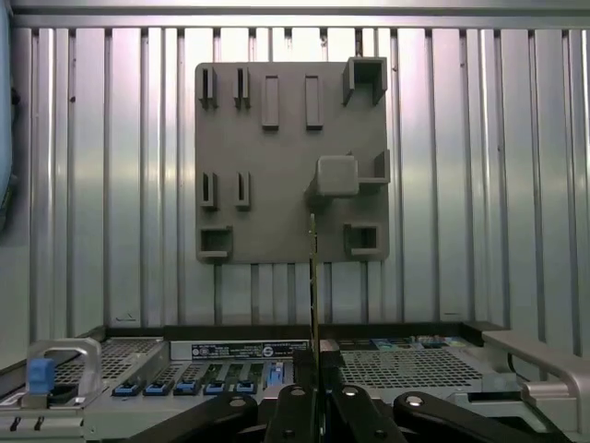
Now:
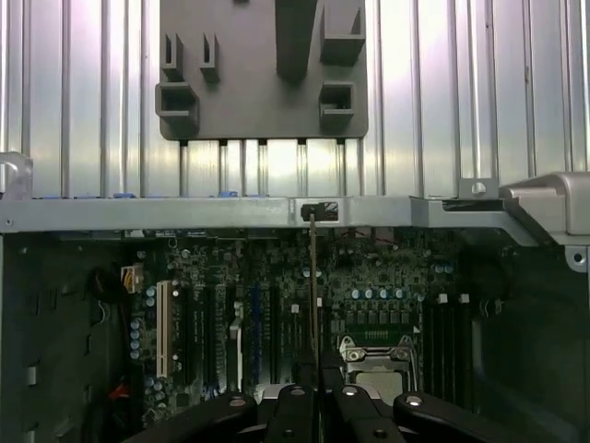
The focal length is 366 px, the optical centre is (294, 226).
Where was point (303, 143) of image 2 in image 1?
[329, 263]
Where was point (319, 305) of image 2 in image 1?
hidden
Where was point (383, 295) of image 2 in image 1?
hidden
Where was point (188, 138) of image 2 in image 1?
[222, 263]
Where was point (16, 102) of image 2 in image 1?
[61, 227]
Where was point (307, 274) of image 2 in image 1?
hidden
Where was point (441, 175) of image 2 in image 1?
[456, 294]
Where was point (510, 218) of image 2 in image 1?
[527, 408]
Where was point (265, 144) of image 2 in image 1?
[293, 264]
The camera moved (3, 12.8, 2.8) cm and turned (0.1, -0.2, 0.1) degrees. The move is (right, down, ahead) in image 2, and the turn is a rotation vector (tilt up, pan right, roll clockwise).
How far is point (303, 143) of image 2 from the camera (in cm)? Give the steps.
In image 1: (329, 263)
Lens distortion: small
With the camera's turn undone = (329, 263) rotated by (-0.1, 0.2, -0.1) degrees = (330, 264)
Parallax in y = 264 - 143 = 121 px
Pixels from centre = 264 - 226 = 38 px
Depth = (focal length * move down - pixels from centre * move ahead) / parallax = (366 * 12.8 - 38 * 2.8) / 121 = (4684.8 - 106.4) / 121 = 4578.4 / 121 = 37.8 cm
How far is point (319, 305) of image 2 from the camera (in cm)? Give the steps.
In image 1: hidden, so can't triangulate
Estimated depth ≈ 32.6 cm
